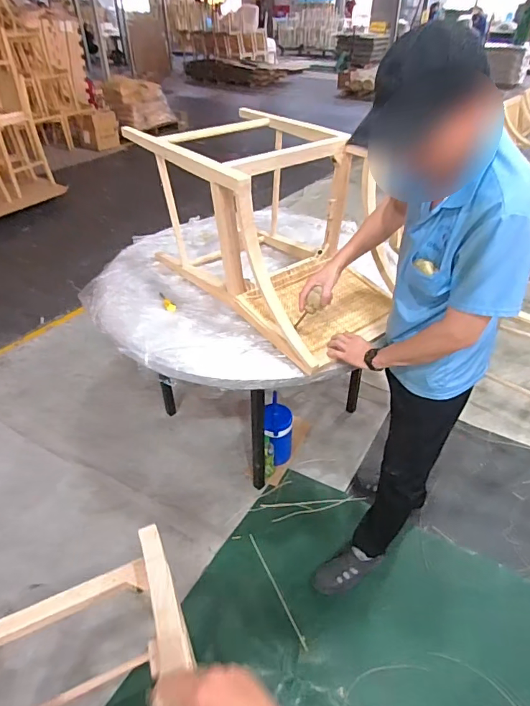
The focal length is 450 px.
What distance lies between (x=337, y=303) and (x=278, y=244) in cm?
49.2

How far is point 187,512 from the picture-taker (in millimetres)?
1785

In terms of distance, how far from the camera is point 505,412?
2196mm

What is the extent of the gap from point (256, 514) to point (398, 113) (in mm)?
1466

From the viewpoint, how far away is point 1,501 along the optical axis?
1.848 meters

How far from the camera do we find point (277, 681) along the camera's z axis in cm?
131.8

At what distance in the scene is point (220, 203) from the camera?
1.219m

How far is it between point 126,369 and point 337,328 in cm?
162.1

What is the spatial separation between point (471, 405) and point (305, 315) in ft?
4.351

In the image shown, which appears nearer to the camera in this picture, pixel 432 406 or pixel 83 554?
pixel 432 406

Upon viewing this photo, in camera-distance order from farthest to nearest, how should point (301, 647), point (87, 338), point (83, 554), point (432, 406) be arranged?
point (87, 338), point (83, 554), point (301, 647), point (432, 406)

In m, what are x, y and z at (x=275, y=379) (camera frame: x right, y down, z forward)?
(0.030, 0.078, 1.282)

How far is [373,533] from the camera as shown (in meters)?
1.510

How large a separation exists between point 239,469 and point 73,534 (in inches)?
27.17

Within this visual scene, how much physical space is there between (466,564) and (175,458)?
1.240 metres

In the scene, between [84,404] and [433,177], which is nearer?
[433,177]

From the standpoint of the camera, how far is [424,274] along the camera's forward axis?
3.226 feet

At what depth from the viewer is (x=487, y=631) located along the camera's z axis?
4.841 feet

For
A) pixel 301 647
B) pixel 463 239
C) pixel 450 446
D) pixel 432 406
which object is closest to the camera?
pixel 463 239

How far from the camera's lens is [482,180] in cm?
85.3

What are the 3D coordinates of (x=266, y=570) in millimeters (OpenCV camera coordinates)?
(6, 780, 1600)

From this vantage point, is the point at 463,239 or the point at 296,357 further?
the point at 296,357

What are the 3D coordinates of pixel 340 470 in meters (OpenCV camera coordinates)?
(0.325, 0.508, 1.927)
